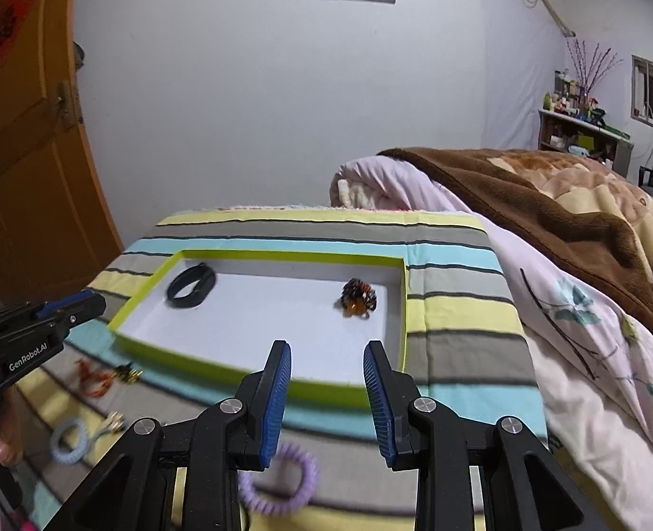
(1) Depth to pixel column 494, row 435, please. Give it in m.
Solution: ~0.063 metres
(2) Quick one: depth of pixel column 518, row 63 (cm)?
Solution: ~131.2 centimetres
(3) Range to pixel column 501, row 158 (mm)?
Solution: ~706 millimetres
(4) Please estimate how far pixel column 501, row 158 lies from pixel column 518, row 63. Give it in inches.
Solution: ~57.8 inches
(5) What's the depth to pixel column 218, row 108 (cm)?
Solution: ~109.5 centimetres
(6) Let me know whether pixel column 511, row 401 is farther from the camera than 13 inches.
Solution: No
